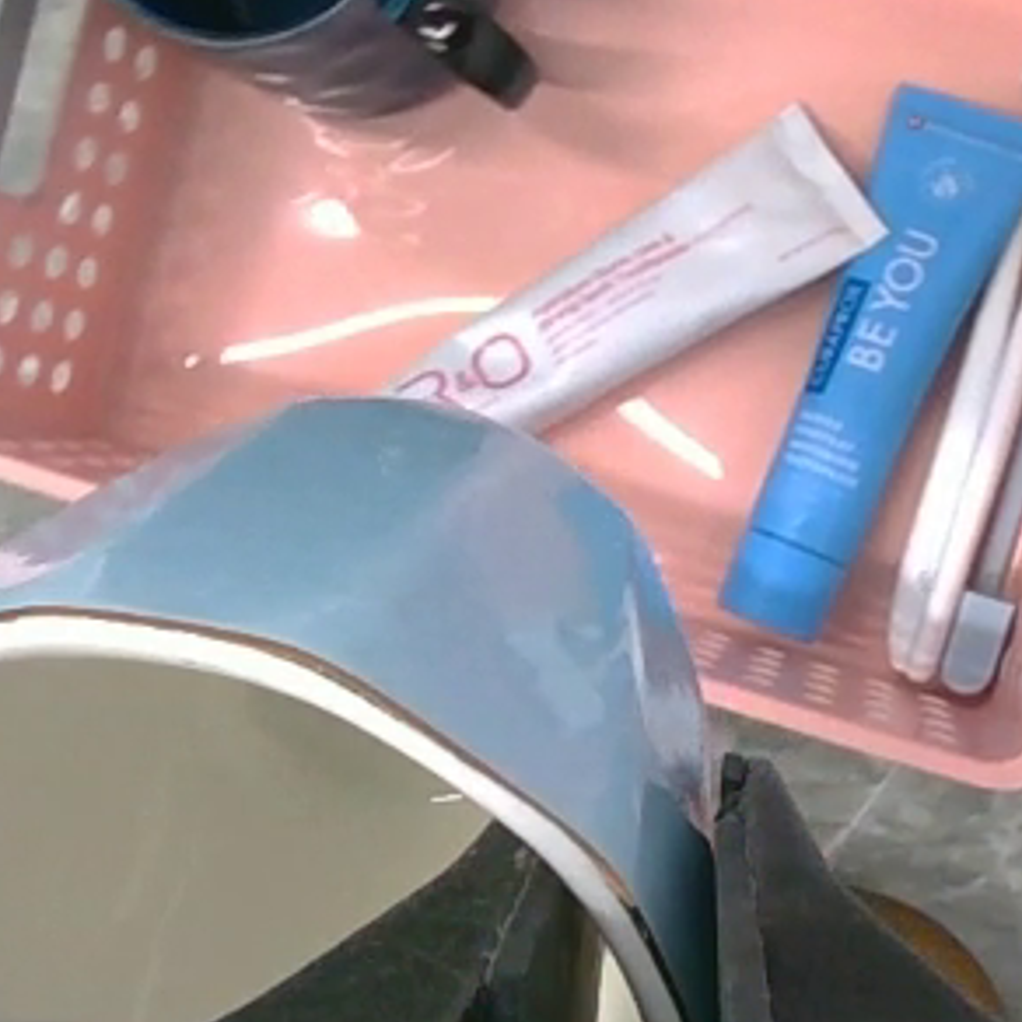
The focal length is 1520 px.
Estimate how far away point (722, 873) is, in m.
0.107
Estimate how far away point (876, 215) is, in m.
0.401
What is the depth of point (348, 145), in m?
0.428
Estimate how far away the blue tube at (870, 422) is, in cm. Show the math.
Actual size ≈ 14.8 cm
Edge pixels: (796, 634), (980, 109)
Size in the image = √((980 - 796)² + (634 - 109)²) = 556 px
Depth = focal length × actual size / size in the image = 1520 × 14.8 / 556 = 40.5 cm
